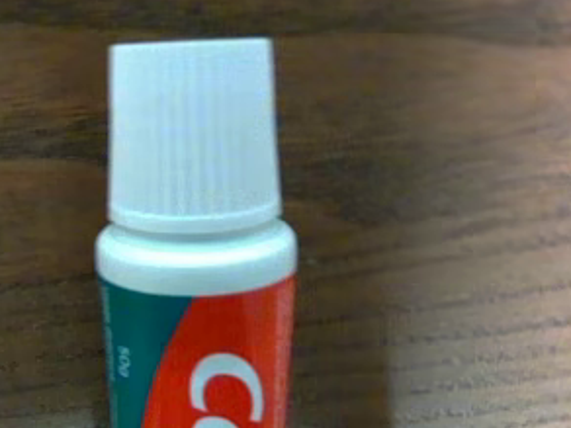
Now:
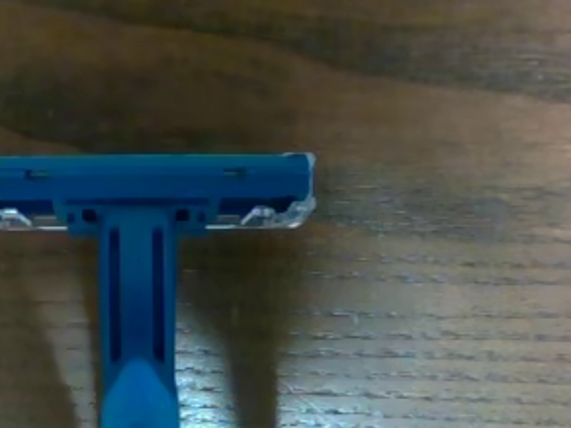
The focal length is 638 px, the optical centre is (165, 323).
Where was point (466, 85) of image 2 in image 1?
out of view
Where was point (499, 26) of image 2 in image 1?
out of view
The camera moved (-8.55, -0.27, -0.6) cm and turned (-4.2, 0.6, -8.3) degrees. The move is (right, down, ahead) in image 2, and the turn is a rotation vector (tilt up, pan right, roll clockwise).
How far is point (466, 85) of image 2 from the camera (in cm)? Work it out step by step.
Match in image 1: out of view, so can't triangulate
Estimated depth ≈ 7.9 cm
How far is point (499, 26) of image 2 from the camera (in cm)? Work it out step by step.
Match in image 1: out of view, so can't triangulate
Estimated depth ≈ 7.7 cm
